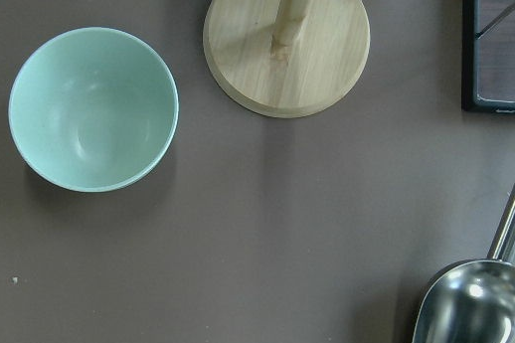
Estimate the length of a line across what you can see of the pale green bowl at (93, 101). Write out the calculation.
Physical size ≈ 13.3 cm
Opposite edges: (9, 109), (177, 109)
Size in pixels = 177 - 9 = 168 px
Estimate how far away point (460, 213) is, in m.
0.406
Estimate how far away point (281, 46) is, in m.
0.412
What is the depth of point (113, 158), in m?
0.406
